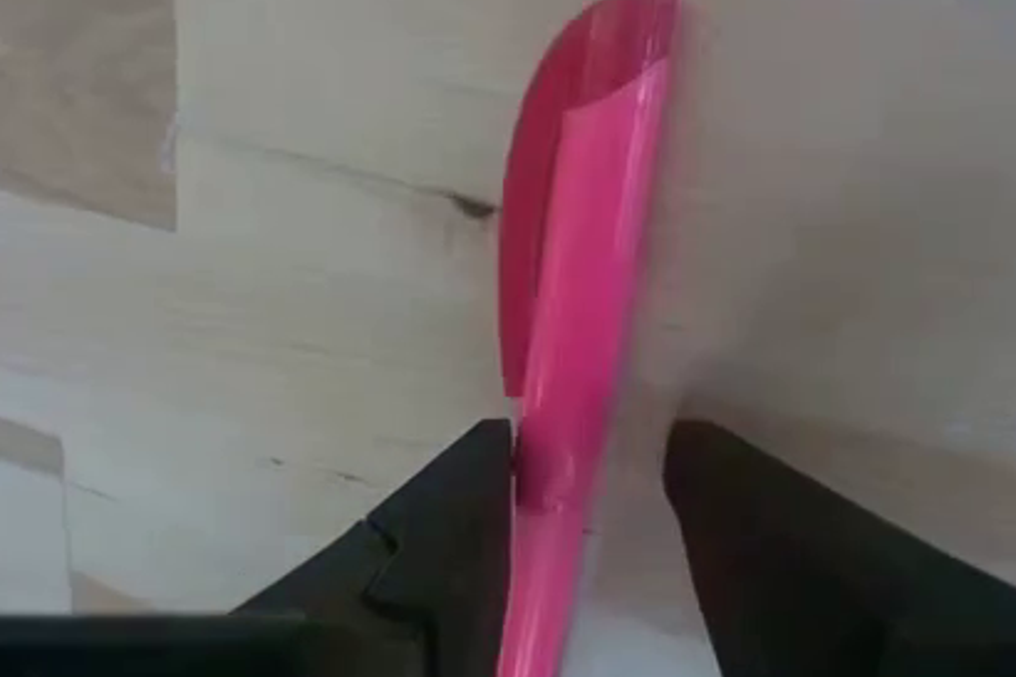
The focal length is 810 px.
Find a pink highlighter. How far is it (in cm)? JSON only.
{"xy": [581, 162], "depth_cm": 9.3}
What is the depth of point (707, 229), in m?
0.094
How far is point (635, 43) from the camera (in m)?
0.089
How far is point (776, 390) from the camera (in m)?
0.097
